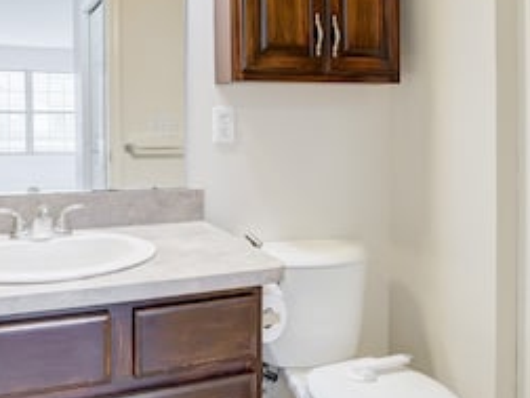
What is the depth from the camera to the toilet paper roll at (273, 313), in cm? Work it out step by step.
Edges: (274, 283), (274, 342)
Actual span parallel to the image plane ≈ 17.2 cm
Span in the image = 342 − 283 = 59 px
Focal length ≈ 590 px
Depth = focal length × actual span / span in the image = 590 × 17.2 / 59 = 172.0 cm
